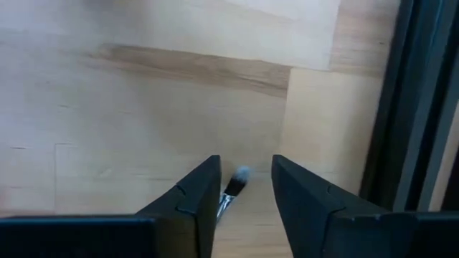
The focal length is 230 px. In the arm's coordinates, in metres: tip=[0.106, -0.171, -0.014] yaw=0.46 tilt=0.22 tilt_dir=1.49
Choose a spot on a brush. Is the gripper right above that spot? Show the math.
Brush: pixel (239, 178)
Going straight down, the gripper lands at: (250, 167)
Offset right in the picture ≈ -0.005 m
Offset up in the picture ≈ -0.004 m
Picture right, in the arm's axes = (cos(yaw), sin(yaw)) = (cos(0.46), sin(0.46)) = (0.896, 0.444)
Picture up, in the arm's axes = (-sin(yaw), cos(yaw)) = (-0.444, 0.896)
Move = offset right × picture right + offset up × picture up = -0.005 × (0.896, 0.444) + (-0.004) × (-0.444, 0.896) = (-0.003, -0.006) m
New position = tip + move = (0.106, -0.171) + (-0.003, -0.006) = (0.103, -0.177) m
Length of the move = √((-0.003)² + (-0.006)²) = 0.007 m
Lined up (within 0.02 m)? 0.007 < 0.02, so yes
